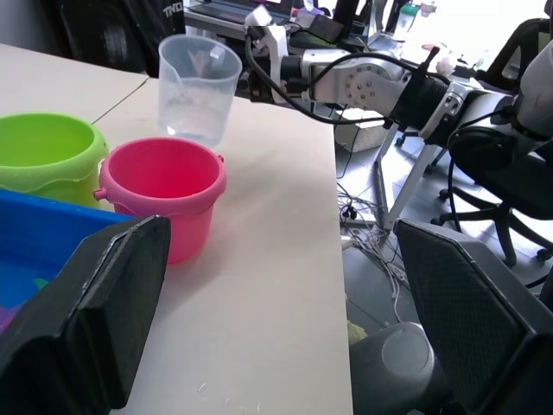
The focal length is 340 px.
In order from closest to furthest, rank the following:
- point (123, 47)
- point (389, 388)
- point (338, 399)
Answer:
point (338, 399), point (389, 388), point (123, 47)

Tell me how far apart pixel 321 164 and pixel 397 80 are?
0.658ft

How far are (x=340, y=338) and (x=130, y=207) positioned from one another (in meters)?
0.217

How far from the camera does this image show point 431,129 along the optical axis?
38.1cm

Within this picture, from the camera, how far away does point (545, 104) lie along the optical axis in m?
0.294

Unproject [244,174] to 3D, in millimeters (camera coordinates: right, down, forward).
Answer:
(-43, -49, 490)

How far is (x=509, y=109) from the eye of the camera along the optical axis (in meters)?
0.326

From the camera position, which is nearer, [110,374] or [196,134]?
[110,374]

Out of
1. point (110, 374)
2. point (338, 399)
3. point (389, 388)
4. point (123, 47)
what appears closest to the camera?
point (110, 374)

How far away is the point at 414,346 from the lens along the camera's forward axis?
0.367 metres

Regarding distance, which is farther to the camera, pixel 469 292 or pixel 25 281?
pixel 25 281

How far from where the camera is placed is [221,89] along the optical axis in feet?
1.329

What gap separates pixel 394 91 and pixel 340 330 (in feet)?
0.870

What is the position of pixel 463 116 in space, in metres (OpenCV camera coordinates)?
(0.207, -0.100, 0.364)

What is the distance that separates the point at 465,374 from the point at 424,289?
0.021 metres

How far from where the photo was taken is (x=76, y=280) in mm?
61

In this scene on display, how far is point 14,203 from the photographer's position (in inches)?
10.79

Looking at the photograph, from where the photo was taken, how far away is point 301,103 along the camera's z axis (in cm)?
47.4

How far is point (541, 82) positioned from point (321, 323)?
290 mm

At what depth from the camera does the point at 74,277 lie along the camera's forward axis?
0.203 feet

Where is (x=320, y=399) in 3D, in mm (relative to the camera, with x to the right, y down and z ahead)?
(36, 149, 264)

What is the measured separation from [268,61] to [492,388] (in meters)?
0.427

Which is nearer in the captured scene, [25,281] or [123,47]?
[25,281]
